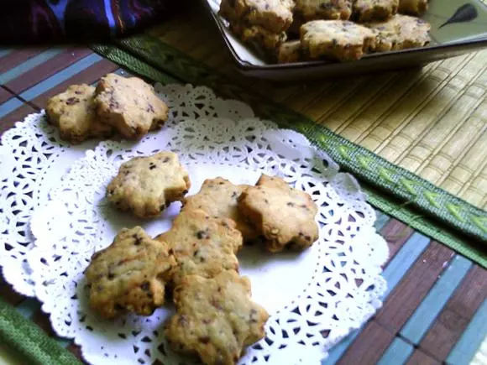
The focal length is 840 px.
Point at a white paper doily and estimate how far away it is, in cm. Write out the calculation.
Pixel: (276, 280)
Edges: (37, 237), (387, 250)
Span in the image = √((387 − 37)² + (250 − 237)²) = 350 px
Real span ≈ 19.8 cm
Depth = focal length × real span ÷ span in the image = 840 × 19.8 ÷ 350 = 47.5 cm
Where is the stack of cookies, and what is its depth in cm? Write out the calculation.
Pixel: (107, 110)
Edges: (47, 114), (166, 106)
Span in the image = √((166 − 47)² + (114 − 106)²) = 119 px
Real span ≈ 7.5 cm
Depth = focal length × real span ÷ span in the image = 840 × 7.5 ÷ 119 = 52.9 cm
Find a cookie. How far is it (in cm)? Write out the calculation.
Pixel: (129, 274)
Edges: (96, 310), (159, 242)
Span in the image = √((159 − 96)² + (310 − 242)²) = 93 px
Real span ≈ 4.9 cm
Depth = focal length × real span ÷ span in the image = 840 × 4.9 ÷ 93 = 44.3 cm
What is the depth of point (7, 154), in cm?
51.3
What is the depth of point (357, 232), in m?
0.490
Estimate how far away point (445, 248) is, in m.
0.494
